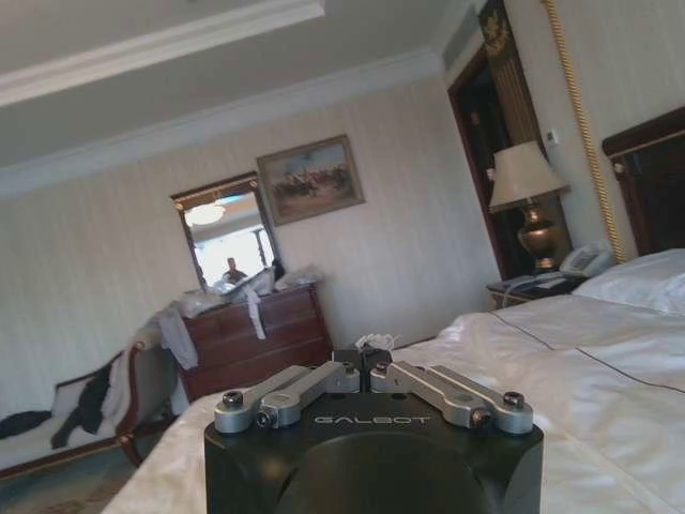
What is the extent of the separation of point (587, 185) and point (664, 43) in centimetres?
76.2

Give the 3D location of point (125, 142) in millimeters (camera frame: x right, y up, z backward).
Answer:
(-1805, 996, -3537)

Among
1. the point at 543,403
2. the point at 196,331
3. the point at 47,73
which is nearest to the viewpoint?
the point at 543,403

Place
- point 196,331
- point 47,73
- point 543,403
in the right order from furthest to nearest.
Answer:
point 196,331 > point 47,73 > point 543,403

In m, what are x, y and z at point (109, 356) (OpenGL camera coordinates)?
(-1.952, -0.821, -3.556)

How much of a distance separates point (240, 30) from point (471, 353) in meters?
2.356

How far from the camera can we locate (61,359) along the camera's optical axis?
11.624 ft

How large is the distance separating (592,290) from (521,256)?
2.002 m

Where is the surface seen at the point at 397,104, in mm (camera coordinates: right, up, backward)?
(515, 1349, -3622)

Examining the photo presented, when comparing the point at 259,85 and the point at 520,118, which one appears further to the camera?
the point at 259,85

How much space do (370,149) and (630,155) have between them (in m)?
2.158

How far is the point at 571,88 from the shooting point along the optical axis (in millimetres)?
2083

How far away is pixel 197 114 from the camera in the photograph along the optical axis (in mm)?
3507

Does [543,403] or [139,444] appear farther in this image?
[139,444]

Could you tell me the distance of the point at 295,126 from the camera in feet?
11.784

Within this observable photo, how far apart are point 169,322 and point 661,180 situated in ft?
9.844

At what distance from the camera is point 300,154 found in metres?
3.594

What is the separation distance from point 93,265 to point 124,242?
327 mm

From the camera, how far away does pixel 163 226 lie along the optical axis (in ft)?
11.685

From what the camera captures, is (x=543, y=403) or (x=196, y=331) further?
(x=196, y=331)

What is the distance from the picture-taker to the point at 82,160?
3.526 metres

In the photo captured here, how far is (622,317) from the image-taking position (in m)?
1.150

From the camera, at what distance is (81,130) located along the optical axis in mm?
3167
